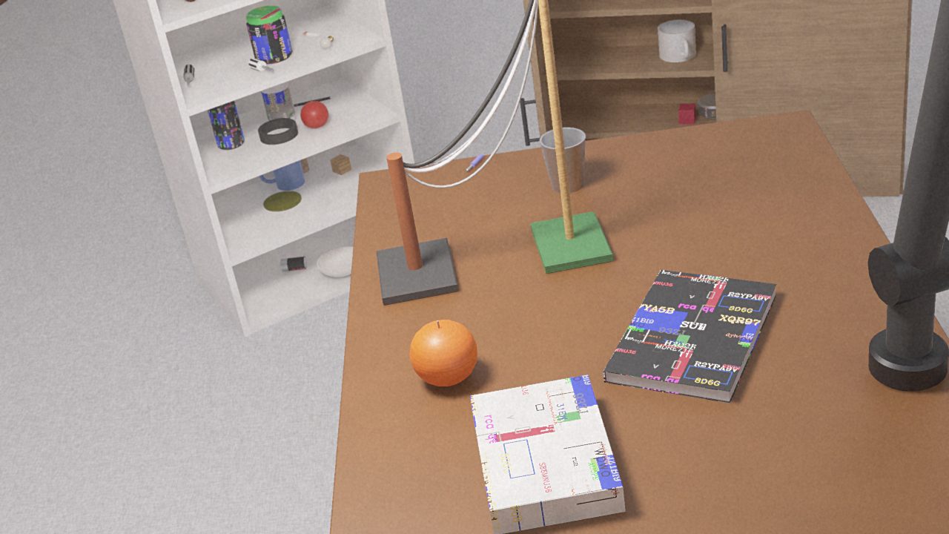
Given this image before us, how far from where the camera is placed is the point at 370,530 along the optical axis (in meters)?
1.356

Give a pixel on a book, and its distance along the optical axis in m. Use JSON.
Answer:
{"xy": [692, 336], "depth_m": 1.536}

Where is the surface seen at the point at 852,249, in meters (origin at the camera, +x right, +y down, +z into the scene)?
(0.496, -0.023, 1.675)

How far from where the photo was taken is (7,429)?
286.5 centimetres

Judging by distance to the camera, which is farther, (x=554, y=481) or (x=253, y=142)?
(x=253, y=142)

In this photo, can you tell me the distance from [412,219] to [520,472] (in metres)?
0.483

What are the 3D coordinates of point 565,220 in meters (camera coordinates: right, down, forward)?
(0.125, -0.064, 1.751)

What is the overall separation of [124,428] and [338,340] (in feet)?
1.699

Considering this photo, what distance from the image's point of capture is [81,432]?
2817 mm

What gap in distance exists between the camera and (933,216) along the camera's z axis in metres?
1.297

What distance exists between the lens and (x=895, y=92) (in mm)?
3017

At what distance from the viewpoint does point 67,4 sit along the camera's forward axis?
5.330 meters

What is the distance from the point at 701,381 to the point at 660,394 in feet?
0.165

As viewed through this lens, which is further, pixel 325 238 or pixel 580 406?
pixel 325 238

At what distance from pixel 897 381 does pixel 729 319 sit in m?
0.220

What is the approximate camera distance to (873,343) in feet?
4.754

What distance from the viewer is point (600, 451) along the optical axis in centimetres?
135.7

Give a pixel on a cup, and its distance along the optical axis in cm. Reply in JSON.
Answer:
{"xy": [572, 157], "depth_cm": 186.6}

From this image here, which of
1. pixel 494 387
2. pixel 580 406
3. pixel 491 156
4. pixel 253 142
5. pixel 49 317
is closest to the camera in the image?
pixel 580 406
